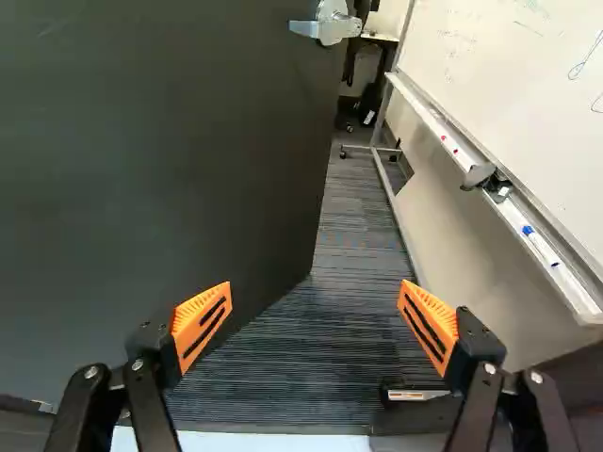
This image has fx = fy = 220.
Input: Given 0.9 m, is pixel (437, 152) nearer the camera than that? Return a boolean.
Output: False
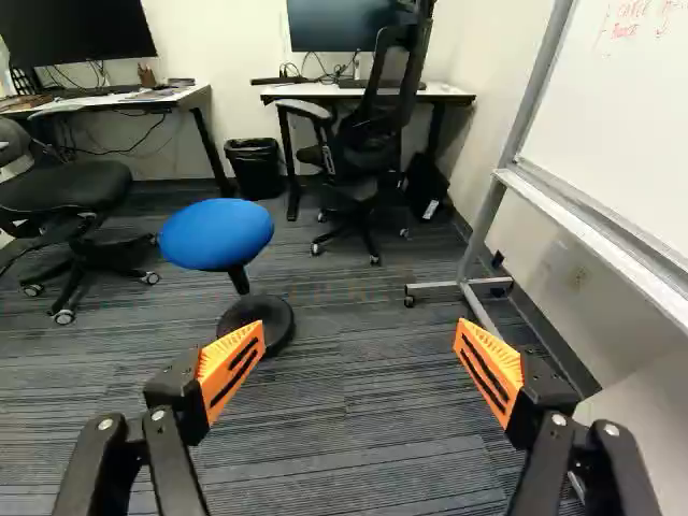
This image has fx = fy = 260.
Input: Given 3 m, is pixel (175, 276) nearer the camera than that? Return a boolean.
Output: True
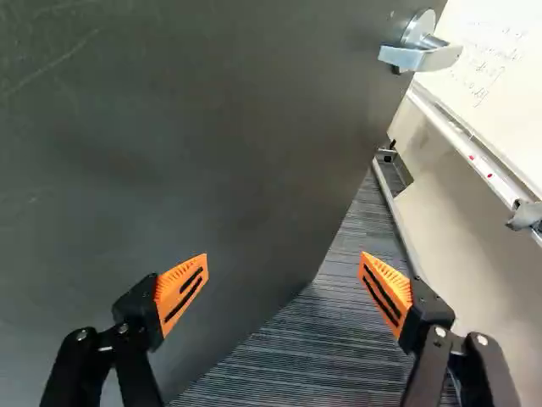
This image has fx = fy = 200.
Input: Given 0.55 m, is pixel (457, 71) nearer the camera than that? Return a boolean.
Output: False
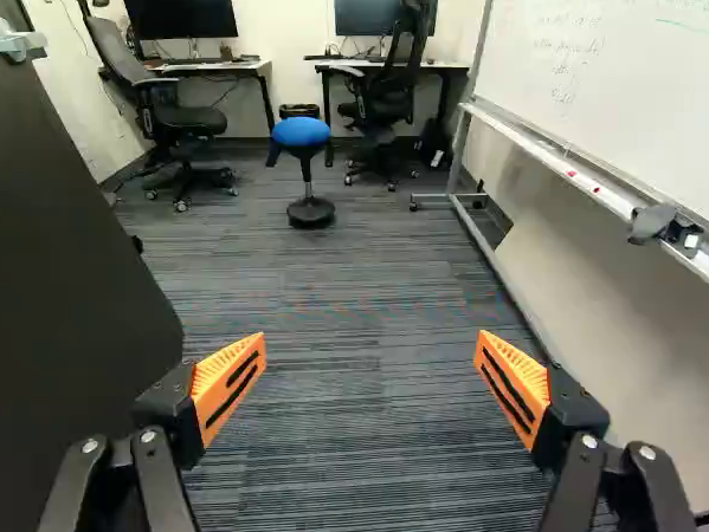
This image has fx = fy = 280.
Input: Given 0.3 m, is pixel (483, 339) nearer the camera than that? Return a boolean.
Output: True
